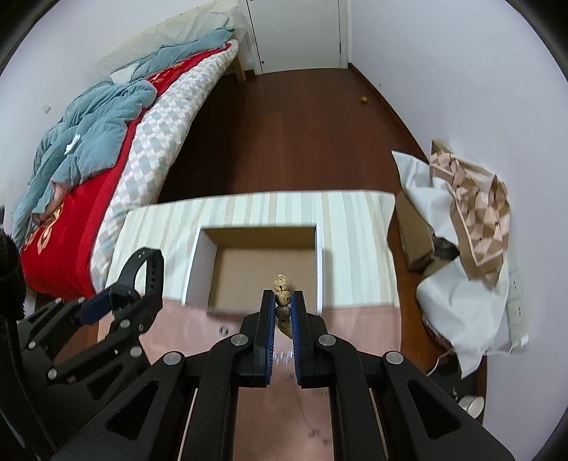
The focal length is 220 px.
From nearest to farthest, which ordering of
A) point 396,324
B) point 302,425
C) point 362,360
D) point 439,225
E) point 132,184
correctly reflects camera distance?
point 362,360 → point 302,425 → point 396,324 → point 132,184 → point 439,225

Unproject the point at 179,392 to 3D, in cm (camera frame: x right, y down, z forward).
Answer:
(-3.4, 5.0, 5.3)

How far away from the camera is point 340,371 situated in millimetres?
61

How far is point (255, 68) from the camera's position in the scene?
1668 mm

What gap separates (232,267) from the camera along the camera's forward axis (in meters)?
0.357

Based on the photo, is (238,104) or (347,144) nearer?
(347,144)

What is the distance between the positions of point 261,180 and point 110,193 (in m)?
0.709

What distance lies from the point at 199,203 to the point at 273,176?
66.0 cm

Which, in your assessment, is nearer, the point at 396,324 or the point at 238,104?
the point at 396,324

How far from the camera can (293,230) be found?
308 mm

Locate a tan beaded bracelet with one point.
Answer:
(283, 298)

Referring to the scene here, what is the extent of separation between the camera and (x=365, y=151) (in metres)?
1.051

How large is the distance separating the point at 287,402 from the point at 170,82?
1321 mm

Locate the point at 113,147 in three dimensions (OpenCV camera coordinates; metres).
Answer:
(-0.533, -0.296, 0.489)

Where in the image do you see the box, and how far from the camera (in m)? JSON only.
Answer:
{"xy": [199, 262], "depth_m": 0.312}

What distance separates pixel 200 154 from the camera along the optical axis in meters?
1.198

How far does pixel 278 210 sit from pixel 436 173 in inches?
25.50

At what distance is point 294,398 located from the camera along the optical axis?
0.254m

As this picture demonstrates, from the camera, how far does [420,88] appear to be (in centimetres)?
72.9
